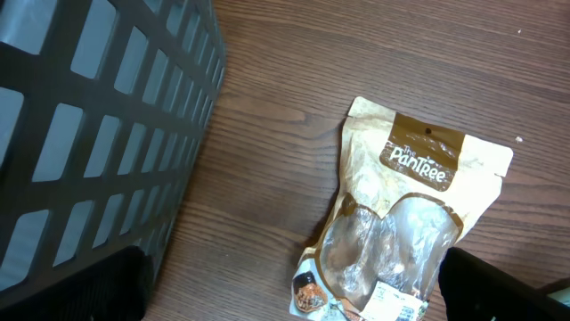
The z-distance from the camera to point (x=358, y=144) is 281 mm.
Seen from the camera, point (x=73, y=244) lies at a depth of 134 mm.
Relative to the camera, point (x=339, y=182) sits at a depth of 303 mm.
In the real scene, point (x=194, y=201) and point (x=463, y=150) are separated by 281 mm, point to point.
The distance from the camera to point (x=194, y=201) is 309 mm.
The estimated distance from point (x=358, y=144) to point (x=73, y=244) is 231 mm.
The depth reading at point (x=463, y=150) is 287 mm.
